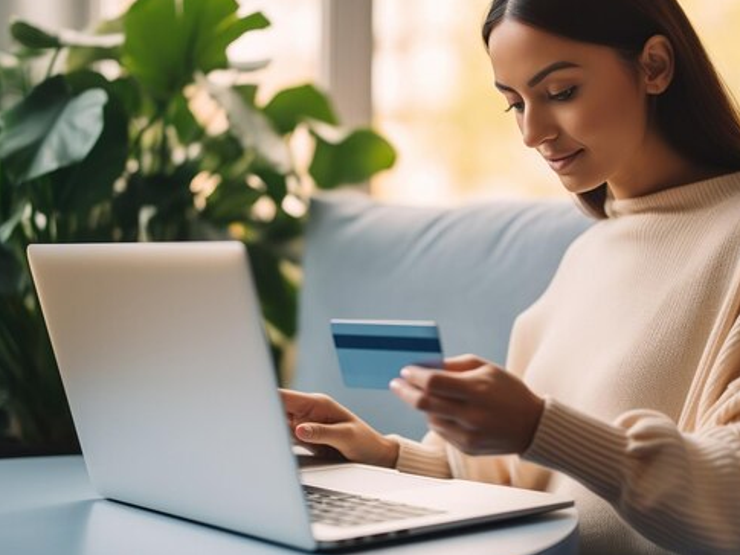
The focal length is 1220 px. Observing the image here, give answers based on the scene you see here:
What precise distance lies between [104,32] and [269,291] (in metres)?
0.55

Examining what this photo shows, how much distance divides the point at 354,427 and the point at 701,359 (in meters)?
0.38

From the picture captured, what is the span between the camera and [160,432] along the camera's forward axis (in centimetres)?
100

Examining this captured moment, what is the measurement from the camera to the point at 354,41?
2.58 metres

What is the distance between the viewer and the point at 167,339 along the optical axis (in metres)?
0.94

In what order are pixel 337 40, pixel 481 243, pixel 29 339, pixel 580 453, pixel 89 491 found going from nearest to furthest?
pixel 580 453 → pixel 89 491 → pixel 481 243 → pixel 29 339 → pixel 337 40

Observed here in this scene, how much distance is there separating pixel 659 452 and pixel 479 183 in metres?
1.71

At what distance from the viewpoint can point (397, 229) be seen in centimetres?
186

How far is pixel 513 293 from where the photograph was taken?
5.30ft

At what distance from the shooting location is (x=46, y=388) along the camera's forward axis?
206 cm

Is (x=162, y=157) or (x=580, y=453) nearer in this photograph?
(x=580, y=453)

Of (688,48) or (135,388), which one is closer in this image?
(135,388)

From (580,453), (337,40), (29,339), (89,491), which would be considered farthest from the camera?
(337,40)

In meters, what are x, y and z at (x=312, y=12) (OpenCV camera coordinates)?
(-0.12, -0.56, 2.60)

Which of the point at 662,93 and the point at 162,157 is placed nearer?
the point at 662,93

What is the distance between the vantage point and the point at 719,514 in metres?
0.99

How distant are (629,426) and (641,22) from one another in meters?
0.44

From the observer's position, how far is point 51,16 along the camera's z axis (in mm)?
2505

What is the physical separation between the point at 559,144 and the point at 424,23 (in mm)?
1449

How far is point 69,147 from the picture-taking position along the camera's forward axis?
73.4 inches

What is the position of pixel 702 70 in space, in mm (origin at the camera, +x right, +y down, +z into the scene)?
(348, -217, 1271)

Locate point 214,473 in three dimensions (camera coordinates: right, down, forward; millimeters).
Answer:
(-120, 151, 945)

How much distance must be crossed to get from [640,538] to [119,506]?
19.0 inches
